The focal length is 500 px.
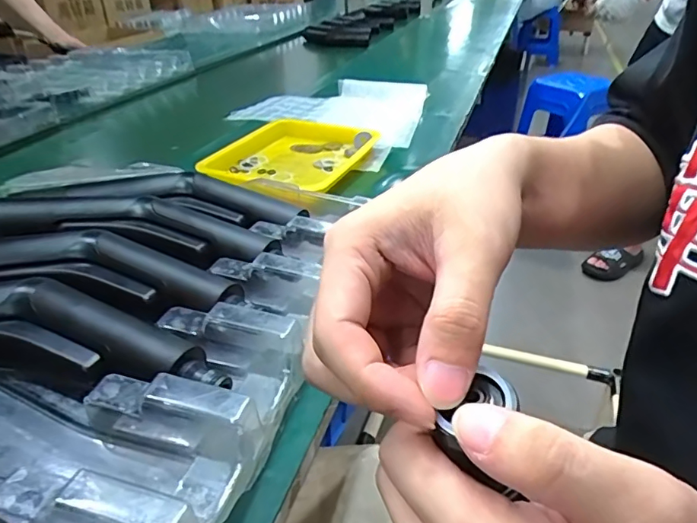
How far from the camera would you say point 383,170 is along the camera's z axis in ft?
2.278

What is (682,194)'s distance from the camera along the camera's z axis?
0.770 feet

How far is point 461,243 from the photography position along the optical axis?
177mm

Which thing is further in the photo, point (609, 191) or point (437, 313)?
point (609, 191)

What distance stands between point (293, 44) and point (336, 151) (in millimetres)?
1057

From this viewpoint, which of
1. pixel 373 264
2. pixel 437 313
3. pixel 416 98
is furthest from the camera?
pixel 416 98

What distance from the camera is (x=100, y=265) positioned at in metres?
0.305

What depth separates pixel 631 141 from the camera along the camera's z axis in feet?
1.048

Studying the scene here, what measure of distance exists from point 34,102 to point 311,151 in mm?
432

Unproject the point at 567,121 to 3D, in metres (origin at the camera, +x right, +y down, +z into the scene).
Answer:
(0.880, -0.562, 1.971)

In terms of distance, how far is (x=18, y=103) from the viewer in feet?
2.520

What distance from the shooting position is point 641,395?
24.1 centimetres

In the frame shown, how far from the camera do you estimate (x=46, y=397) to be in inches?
10.07

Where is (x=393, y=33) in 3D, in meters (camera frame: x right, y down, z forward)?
(0.158, -0.793, 1.755)

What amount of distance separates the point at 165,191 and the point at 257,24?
1.348m

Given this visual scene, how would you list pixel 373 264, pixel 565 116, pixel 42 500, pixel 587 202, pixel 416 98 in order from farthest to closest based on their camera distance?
1. pixel 565 116
2. pixel 416 98
3. pixel 587 202
4. pixel 42 500
5. pixel 373 264

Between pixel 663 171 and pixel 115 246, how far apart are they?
0.353 metres

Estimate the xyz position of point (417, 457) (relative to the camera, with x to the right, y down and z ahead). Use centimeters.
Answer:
(2.3, 6.4, 16.2)

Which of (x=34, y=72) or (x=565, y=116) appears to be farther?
(x=565, y=116)

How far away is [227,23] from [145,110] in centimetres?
81.3

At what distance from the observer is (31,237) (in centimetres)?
31.1

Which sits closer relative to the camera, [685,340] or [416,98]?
[685,340]

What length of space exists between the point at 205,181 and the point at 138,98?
2.282ft
